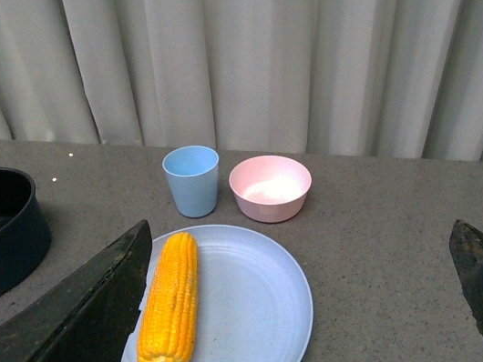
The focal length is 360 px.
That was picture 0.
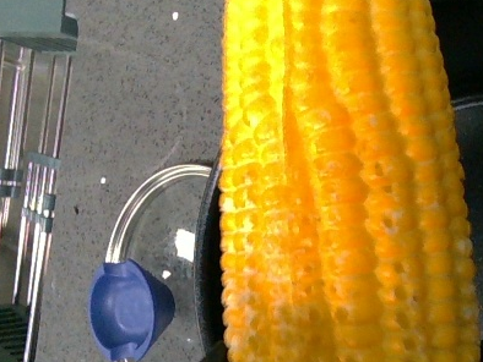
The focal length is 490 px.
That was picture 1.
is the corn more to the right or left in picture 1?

right

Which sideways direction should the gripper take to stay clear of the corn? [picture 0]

right

